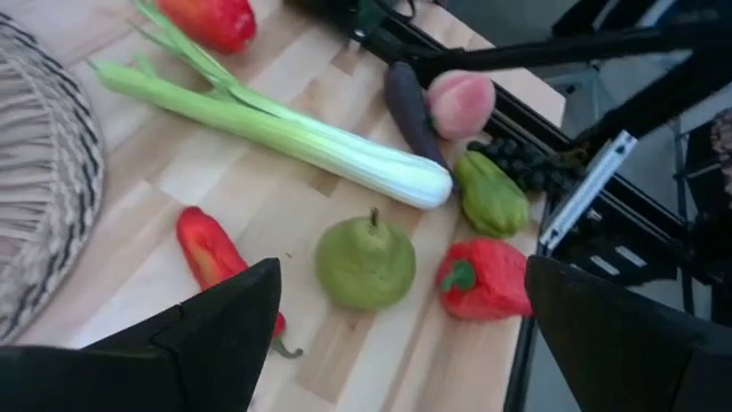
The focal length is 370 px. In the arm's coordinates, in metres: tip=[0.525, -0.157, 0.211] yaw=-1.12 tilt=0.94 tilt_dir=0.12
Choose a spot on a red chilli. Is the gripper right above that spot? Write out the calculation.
Red chilli: at (206, 252)
Going straight down, the gripper lands at: (270, 360)
Error right in the picture: about -0.059 m
Error up in the picture: about 0.065 m
Picture right, in the arm's axes = (cos(yaw), sin(yaw)) = (cos(-1.12), sin(-1.12)) = (0.436, -0.900)
Picture up, in the arm's axes = (-sin(yaw), cos(yaw)) = (0.900, 0.436)
Move = error right * picture right + error up * picture up = -0.059 * (0.436, -0.900) + 0.065 * (0.900, 0.436) = (0.033, 0.081) m
Target = tip + move = (0.525, -0.157) + (0.033, 0.081) = (0.558, -0.076) m
Length of the move = sqrt(0.033^2 + 0.081^2) = 0.087 m
Lined up (within 0.02 m)? 0.087 >= 0.02, so no
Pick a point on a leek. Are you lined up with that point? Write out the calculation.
Leek: at (286, 126)
Going straight down, the gripper lands at: (270, 360)
Error right in the picture: about -0.019 m, ignoring height (the point only appears right of the landing spot because of the viewpoint)
Error up in the picture: about 0.186 m
Picture right, in the arm's axes = (cos(yaw), sin(yaw)) = (cos(-1.12), sin(-1.12)) = (0.436, -0.900)
Picture up, in the arm's axes = (-sin(yaw), cos(yaw)) = (0.900, 0.436)
Move = error right * picture right + error up * picture up = -0.019 * (0.436, -0.900) + 0.186 * (0.900, 0.436) = (0.159, 0.098) m
Target = tip + move = (0.525, -0.157) + (0.159, 0.098) = (0.684, -0.059) m
Length of the move = sqrt(0.159^2 + 0.098^2) = 0.187 m
Lined up (within 0.02 m)? 0.187 >= 0.02, so no
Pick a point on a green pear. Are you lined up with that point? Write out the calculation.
Green pear: at (366, 262)
Going straight down, the gripper lands at: (270, 360)
Error right in the picture: about 0.044 m
Error up in the picture: about 0.056 m
Picture right, in the arm's axes = (cos(yaw), sin(yaw)) = (cos(-1.12), sin(-1.12)) = (0.436, -0.900)
Picture up, in the arm's axes = (-sin(yaw), cos(yaw)) = (0.900, 0.436)
Move = error right * picture right + error up * picture up = 0.044 * (0.436, -0.900) + 0.056 * (0.900, 0.436) = (0.070, -0.015) m
Target = tip + move = (0.525, -0.157) + (0.070, -0.015) = (0.595, -0.172) m
Length of the move = sqrt(0.070^2 + (-0.015)^2) = 0.072 m
Lined up (within 0.02 m)? 0.072 >= 0.02, so no
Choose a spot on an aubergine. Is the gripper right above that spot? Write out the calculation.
Aubergine: at (407, 109)
Going straight down, the gripper lands at: (270, 360)
Error right in the picture: about 0.108 m
Error up in the picture: about 0.260 m
Picture right, in the arm's axes = (cos(yaw), sin(yaw)) = (cos(-1.12), sin(-1.12)) = (0.436, -0.900)
Picture up, in the arm's axes = (-sin(yaw), cos(yaw)) = (0.900, 0.436)
Move = error right * picture right + error up * picture up = 0.108 * (0.436, -0.900) + 0.260 * (0.900, 0.436) = (0.281, 0.016) m
Target = tip + move = (0.525, -0.157) + (0.281, 0.016) = (0.806, -0.141) m
Length of the move = sqrt(0.281^2 + 0.016^2) = 0.281 m
Lined up (within 0.02 m)? 0.281 >= 0.02, so no
